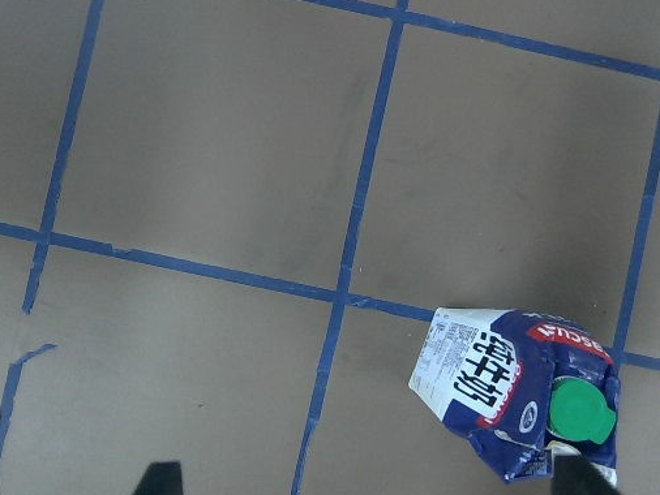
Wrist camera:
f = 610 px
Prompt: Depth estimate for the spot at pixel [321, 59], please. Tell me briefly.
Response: Around 504 millimeters.

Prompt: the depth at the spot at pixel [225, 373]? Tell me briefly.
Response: 498 millimeters from the camera.

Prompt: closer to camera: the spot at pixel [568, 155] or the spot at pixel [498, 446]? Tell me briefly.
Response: Going with the spot at pixel [498, 446].

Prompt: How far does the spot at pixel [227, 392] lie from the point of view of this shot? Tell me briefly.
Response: 498 millimeters or so.

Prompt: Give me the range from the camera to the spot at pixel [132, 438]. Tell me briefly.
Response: I'd estimate 494 millimeters.

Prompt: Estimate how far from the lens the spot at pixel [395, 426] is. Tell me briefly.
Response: It's 507 millimeters away.

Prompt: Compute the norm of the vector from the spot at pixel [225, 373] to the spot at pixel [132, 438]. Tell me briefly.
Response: Close to 92 millimeters.

